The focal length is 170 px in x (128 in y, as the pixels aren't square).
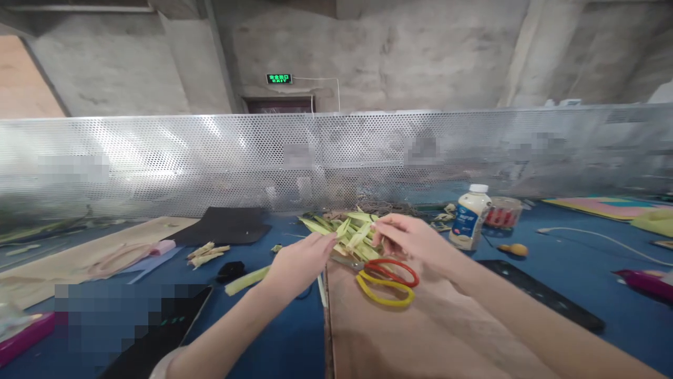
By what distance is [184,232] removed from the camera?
1.759 feet

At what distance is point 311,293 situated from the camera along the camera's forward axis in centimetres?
30.5

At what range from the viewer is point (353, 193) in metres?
0.723

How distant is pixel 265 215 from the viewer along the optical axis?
2.133ft

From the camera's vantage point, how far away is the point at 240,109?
218.5 centimetres

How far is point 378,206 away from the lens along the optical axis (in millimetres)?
623

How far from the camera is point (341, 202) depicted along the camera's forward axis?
72.1 cm

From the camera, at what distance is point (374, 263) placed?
1.199 feet

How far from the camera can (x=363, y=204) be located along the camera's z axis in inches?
25.59
